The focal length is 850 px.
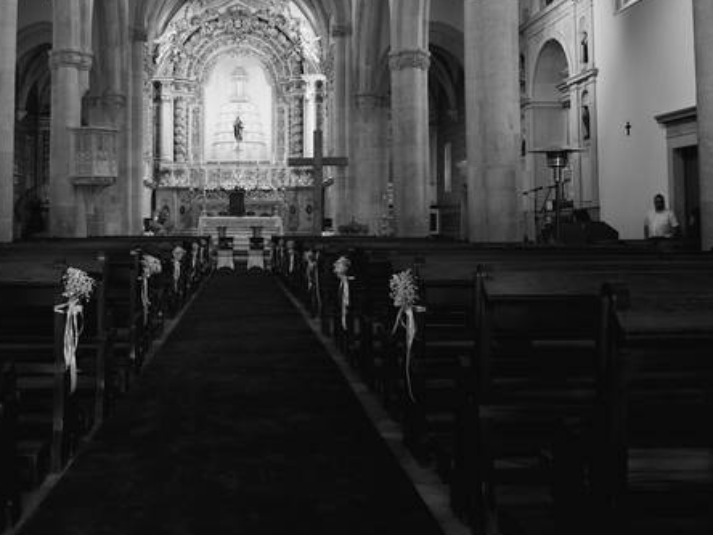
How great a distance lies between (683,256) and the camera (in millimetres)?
5113

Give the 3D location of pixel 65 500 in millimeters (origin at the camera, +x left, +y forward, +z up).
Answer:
(1199, 3470, -955)

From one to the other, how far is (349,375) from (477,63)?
5.49 meters

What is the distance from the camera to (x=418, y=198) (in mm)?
15187

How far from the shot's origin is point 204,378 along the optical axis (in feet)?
20.3

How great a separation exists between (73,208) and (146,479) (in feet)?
34.6

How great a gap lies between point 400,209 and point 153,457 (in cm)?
1160

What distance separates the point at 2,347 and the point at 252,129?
27.7 meters

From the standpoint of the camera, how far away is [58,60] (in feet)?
45.3

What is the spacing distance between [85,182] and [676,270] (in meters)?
10.5

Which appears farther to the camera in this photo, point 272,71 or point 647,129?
point 272,71

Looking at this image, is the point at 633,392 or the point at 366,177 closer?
the point at 633,392

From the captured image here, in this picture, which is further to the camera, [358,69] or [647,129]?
[358,69]

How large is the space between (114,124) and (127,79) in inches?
49.4

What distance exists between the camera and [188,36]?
94.0ft

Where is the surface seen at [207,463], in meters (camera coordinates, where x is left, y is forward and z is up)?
(0.71, 4.06, -0.92)

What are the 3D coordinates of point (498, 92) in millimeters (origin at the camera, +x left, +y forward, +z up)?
(-1661, 10380, 2100)

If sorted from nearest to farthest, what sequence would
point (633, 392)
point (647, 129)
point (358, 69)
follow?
point (633, 392) → point (647, 129) → point (358, 69)

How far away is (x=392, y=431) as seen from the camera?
4818 mm

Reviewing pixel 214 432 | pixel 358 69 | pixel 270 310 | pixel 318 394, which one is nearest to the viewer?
pixel 214 432

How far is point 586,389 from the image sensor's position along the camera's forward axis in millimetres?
3478

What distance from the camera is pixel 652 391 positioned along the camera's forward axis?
10.1 feet

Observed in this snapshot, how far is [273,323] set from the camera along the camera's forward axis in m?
9.54
